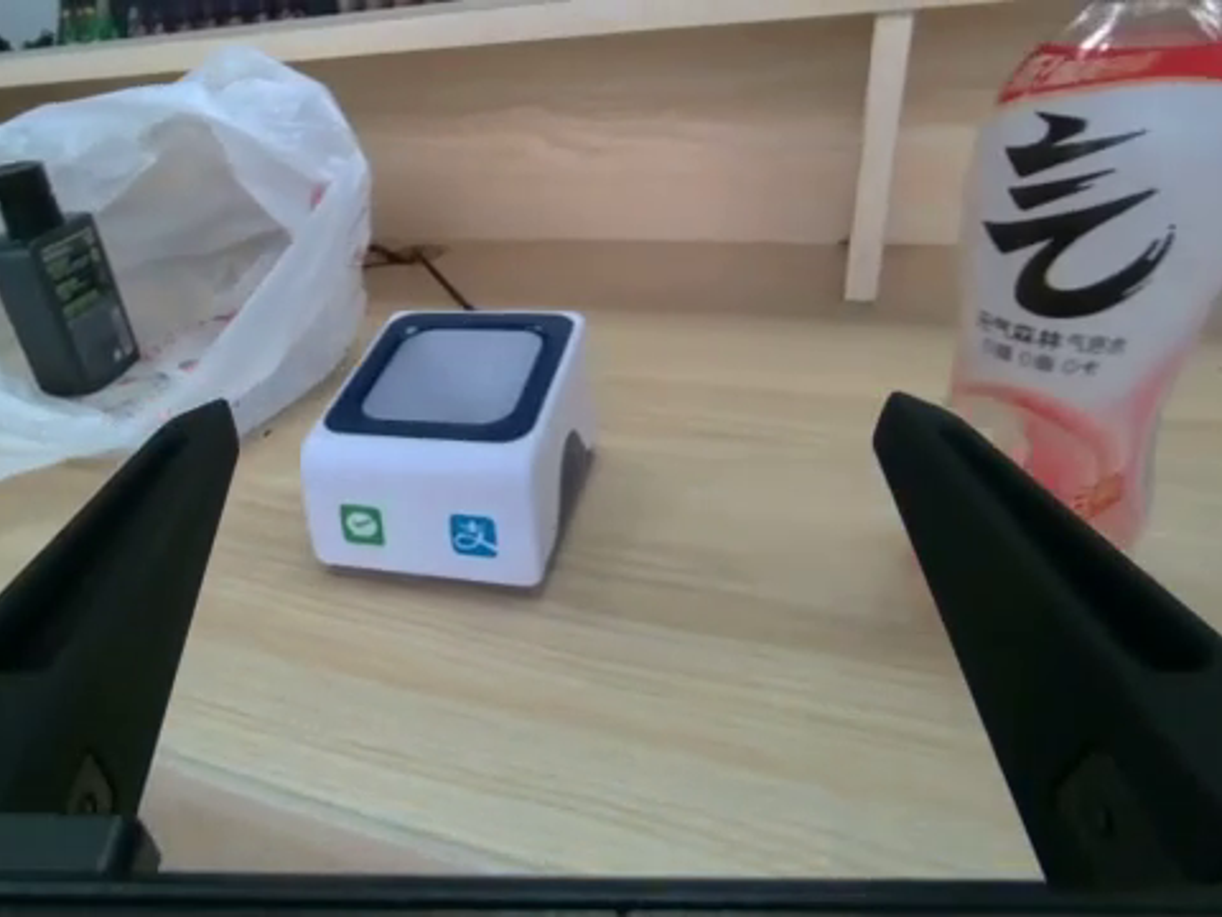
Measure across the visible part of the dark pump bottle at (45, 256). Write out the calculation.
Physical size ~ 14.0 cm
Endpoints: (9, 165), (98, 387)
Size in pixels = sqrt((98 - 9)**2 + (387 - 165)**2) = 239 px
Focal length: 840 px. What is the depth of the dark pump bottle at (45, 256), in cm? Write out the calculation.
Depth = focal length * physical size / size in pixels = 840 * 14.0 / 239 = 49.2 cm
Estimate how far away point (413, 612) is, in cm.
33.9
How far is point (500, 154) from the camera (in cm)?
67.0
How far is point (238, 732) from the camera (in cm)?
30.2
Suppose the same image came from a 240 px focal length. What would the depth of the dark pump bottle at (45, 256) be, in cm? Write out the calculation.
Depth = focal length * physical size / size in pixels = 240 * 14.0 / 239 = 14.1 cm
